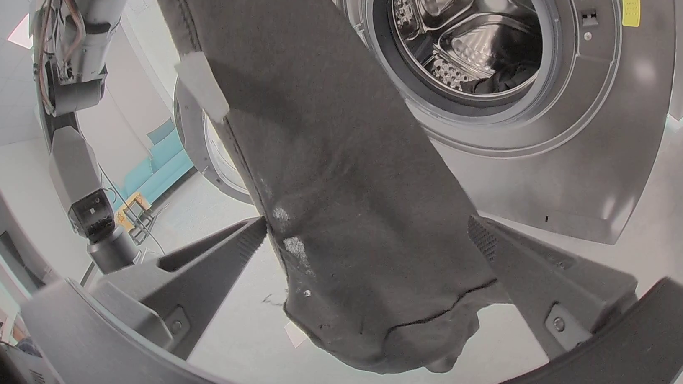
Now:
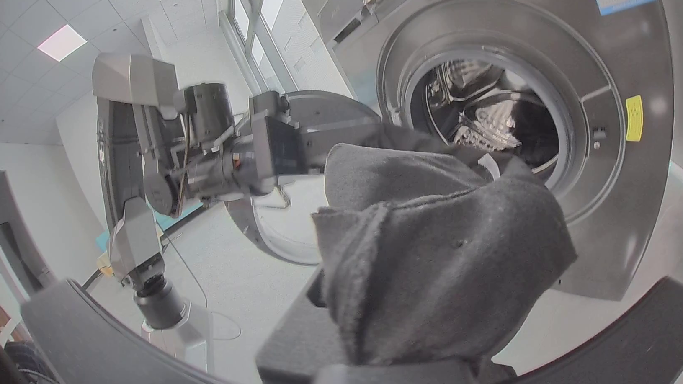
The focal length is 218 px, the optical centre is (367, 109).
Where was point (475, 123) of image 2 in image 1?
[451, 55]
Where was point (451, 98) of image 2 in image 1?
[425, 28]
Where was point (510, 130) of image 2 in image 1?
[489, 61]
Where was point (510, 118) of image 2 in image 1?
[489, 48]
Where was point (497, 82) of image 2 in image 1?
[473, 4]
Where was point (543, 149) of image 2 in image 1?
[523, 73]
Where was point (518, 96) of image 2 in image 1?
[497, 18]
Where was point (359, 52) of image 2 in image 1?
out of view
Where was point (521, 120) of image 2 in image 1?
[499, 51]
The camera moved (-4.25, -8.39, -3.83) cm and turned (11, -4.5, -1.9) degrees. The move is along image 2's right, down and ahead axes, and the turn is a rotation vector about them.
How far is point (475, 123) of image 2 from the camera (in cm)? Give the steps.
Same point in image 1: (451, 55)
Lens distortion: too large to triangulate
Depth ≈ 65.8 cm
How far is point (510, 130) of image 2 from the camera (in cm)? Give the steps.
Same point in image 1: (489, 61)
Lens distortion: too large to triangulate
Depth ≈ 58.3 cm
